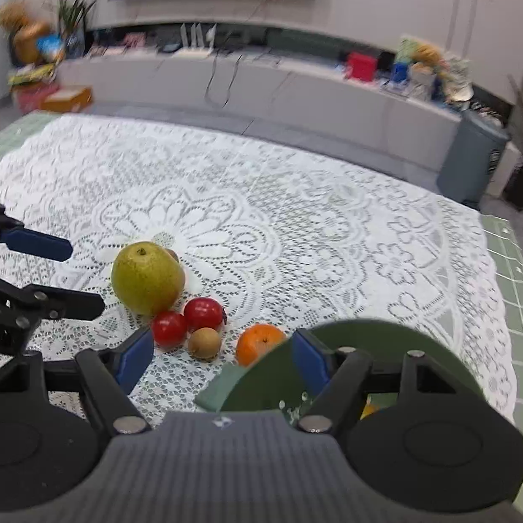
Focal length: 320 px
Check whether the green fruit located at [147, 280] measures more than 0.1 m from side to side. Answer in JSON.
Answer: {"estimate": false}
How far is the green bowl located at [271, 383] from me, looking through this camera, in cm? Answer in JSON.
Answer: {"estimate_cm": 19.3}
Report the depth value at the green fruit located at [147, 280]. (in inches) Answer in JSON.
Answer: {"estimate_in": 9.7}
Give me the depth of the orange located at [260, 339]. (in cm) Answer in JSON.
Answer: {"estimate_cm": 23.7}
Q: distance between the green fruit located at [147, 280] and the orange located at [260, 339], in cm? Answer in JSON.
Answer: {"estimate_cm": 9.9}
